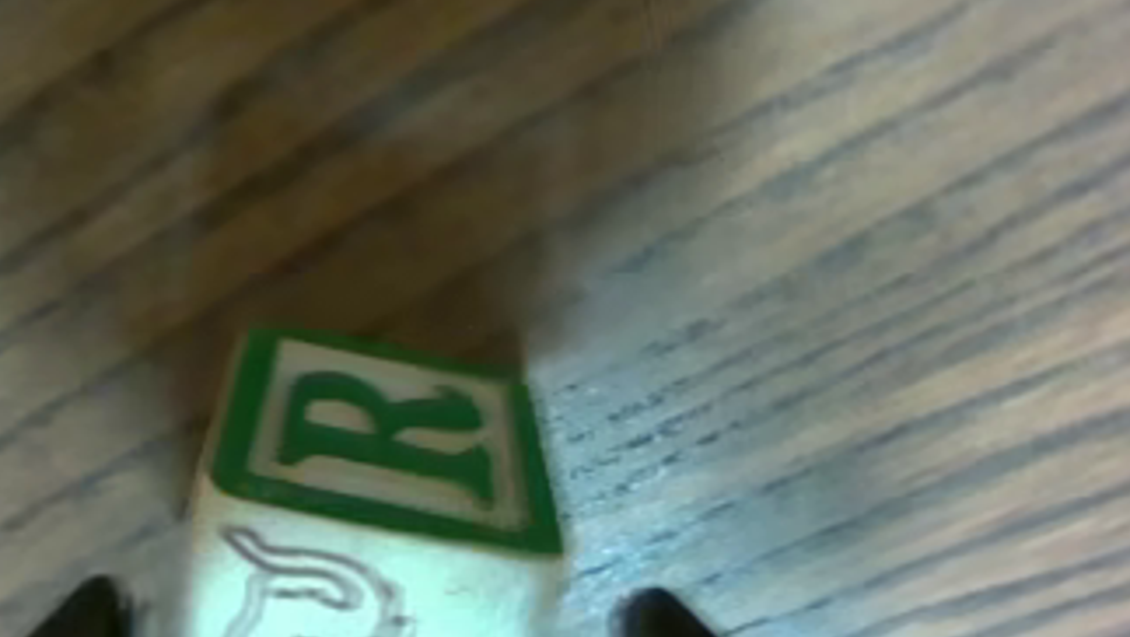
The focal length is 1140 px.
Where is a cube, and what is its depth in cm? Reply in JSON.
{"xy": [372, 582], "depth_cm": 9.0}
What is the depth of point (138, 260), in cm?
11.1
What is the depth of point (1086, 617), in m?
0.129
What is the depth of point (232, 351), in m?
0.115
